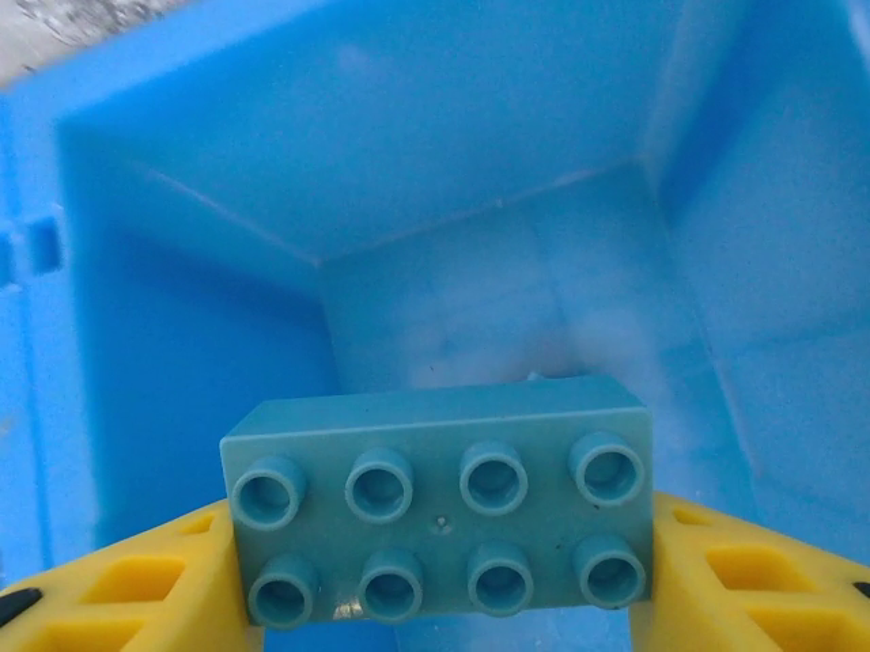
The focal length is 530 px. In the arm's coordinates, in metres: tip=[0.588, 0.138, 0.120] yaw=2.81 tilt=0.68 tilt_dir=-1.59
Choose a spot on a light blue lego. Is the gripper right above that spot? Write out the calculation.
Light blue lego: at (435, 510)
Spot straight below the gripper: (442, 527)
Offset right in the image ≈ 0.003 m
Offset up in the image ≈ 0.005 m
Image right, in the arm's axes = (cos(yaw), sin(yaw)) = (cos(2.81), sin(2.81)) = (-0.946, 0.326)
Image up, in the arm's axes = (-sin(yaw), cos(yaw)) = (-0.326, -0.946)
Move = offset right * image right + offset up * image up = 0.003 * (-0.946, 0.326) + 0.005 * (-0.326, -0.946) = (-0.004, -0.004) m
New position = tip + move = (0.588, 0.138) + (-0.004, -0.004) = (0.584, 0.134) m
Length of the move = sqrt((-0.004)^2 + (-0.004)^2) = 0.006 m
Lined up (within 0.02 m)? 0.006 < 0.02, so yes
